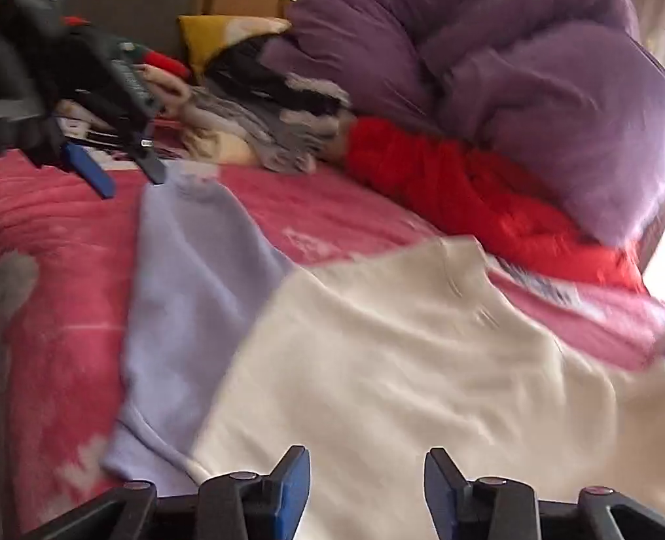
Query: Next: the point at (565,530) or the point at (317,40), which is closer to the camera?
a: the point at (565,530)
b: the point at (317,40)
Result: a: the point at (565,530)
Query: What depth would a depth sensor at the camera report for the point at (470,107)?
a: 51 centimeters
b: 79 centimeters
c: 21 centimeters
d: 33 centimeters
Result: b: 79 centimeters
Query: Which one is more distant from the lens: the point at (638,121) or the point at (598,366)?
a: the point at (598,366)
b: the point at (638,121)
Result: b: the point at (638,121)
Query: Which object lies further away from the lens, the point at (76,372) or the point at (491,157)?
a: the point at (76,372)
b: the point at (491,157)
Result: b: the point at (491,157)
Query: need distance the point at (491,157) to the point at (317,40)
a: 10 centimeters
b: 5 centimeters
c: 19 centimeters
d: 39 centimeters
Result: d: 39 centimeters
